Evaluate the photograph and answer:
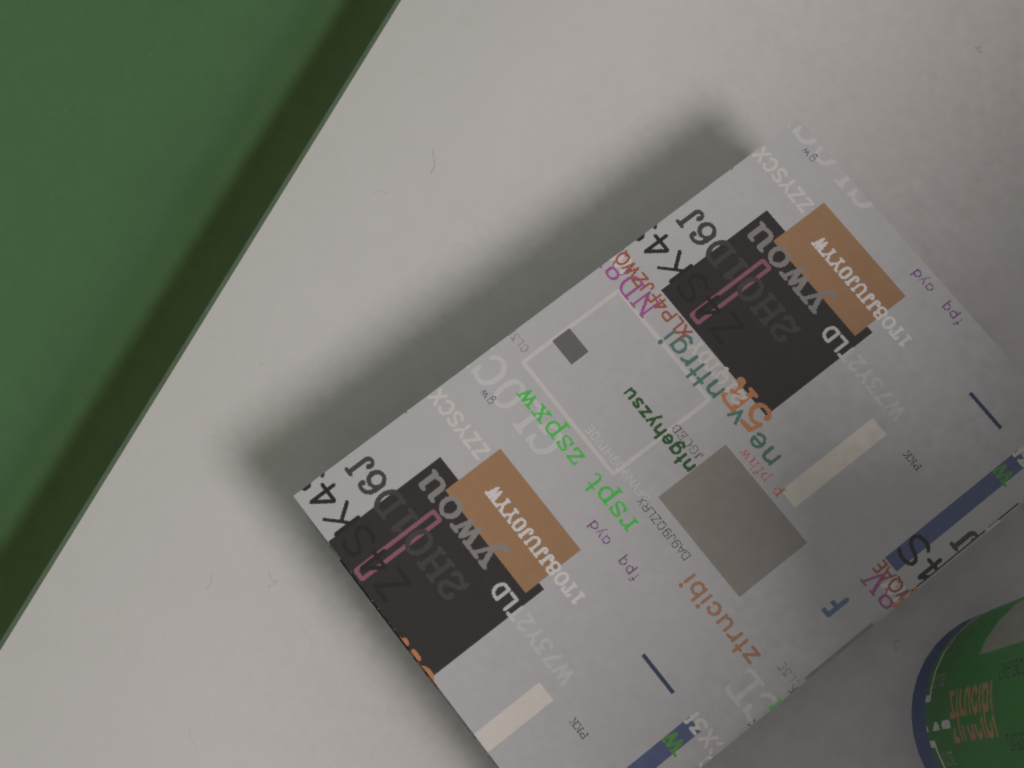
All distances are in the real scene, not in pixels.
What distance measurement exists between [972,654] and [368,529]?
154mm

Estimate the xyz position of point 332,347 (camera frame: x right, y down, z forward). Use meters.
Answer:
(-0.051, -0.010, 0.474)

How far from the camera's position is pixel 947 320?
0.443m

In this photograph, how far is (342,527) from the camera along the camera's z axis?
427 millimetres

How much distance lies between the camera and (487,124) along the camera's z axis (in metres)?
0.492

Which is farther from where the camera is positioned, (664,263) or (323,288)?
(323,288)

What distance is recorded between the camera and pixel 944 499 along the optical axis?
1.413ft

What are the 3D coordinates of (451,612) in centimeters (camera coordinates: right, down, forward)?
(-1.5, 5.8, 42.2)

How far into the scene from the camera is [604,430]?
1.424ft

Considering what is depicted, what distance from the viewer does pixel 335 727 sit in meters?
0.448

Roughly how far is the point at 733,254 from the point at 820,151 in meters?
0.039

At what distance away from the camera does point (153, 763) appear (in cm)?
44.5

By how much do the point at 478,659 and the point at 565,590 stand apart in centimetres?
2.8

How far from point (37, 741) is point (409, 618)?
111mm

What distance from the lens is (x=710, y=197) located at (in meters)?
0.451

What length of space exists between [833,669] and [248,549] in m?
0.164

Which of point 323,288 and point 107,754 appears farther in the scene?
point 323,288

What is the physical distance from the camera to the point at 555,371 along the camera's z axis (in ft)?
1.436

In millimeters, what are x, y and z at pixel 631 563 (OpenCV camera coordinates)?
(31, 46, 425)

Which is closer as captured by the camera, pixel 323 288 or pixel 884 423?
pixel 884 423

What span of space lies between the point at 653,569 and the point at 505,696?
5.0 centimetres
